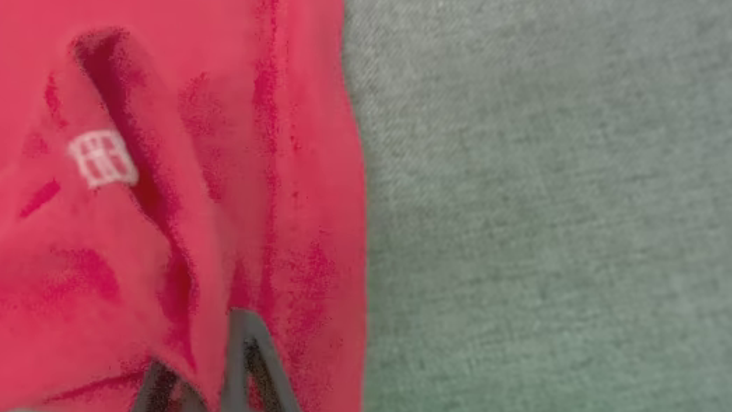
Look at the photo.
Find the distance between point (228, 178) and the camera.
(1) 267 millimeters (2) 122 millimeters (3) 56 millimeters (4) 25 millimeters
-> 2
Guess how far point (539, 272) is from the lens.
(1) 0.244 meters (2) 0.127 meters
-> 2
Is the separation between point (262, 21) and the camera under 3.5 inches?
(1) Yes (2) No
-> 2
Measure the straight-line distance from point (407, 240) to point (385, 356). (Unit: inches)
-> 0.8 inches
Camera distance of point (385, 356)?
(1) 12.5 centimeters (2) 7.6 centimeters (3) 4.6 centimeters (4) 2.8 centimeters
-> 1
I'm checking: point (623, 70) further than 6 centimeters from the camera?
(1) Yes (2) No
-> 1
